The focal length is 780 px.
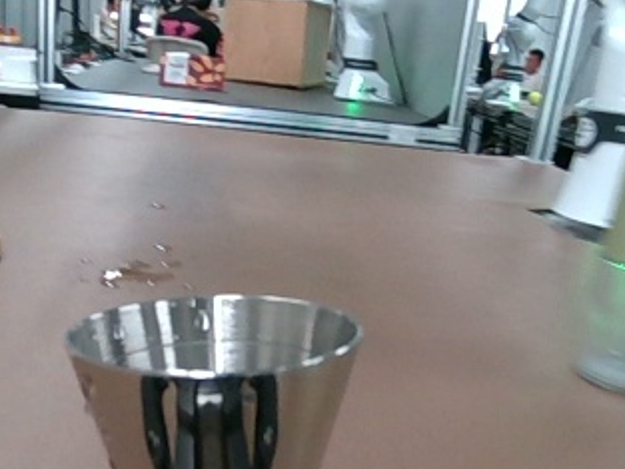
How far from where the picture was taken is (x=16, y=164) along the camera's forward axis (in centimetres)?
102.3

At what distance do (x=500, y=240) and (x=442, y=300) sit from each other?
287mm

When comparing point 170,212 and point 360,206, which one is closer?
point 170,212

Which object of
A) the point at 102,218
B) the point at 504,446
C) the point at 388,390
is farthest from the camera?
the point at 102,218

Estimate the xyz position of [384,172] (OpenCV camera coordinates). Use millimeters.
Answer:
(121, -102, 1343)

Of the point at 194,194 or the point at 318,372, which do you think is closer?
the point at 318,372

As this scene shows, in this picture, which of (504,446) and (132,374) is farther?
(504,446)

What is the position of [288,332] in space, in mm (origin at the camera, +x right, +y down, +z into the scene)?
(-5, 19, 147)

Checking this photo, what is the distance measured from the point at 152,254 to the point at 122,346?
1.831ft

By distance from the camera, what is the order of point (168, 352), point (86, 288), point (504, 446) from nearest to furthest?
point (168, 352) → point (504, 446) → point (86, 288)

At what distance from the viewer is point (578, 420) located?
1.503 ft

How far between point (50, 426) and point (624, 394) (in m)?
0.360

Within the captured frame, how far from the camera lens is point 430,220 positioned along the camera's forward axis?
98.2 cm

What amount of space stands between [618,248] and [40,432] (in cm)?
36.8

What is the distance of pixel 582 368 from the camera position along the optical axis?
0.529 m

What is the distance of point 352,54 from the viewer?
2.922 m

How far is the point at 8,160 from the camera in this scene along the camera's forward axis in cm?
104.9

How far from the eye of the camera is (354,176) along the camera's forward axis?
4.121 feet

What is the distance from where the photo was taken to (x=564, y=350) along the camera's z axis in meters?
0.575

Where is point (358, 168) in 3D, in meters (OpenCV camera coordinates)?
(0.076, -0.109, 1.335)

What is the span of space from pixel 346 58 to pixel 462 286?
233.8 cm

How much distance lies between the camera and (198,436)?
0.341 ft
